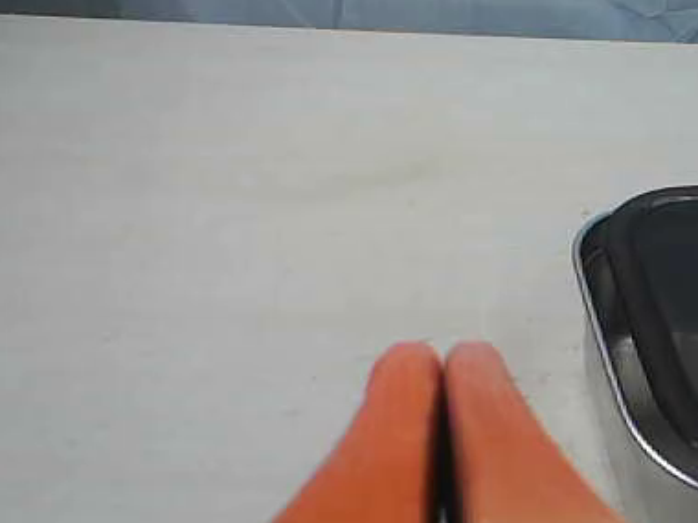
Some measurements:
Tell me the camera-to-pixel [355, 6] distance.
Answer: 72.8 centimeters
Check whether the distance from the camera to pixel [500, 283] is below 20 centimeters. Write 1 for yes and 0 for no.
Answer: 0
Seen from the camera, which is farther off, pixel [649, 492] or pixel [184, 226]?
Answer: pixel [184, 226]
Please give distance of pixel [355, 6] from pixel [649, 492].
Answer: 54.1 centimeters
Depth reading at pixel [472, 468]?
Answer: 8.7 centimeters
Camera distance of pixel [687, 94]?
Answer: 57.5 centimeters
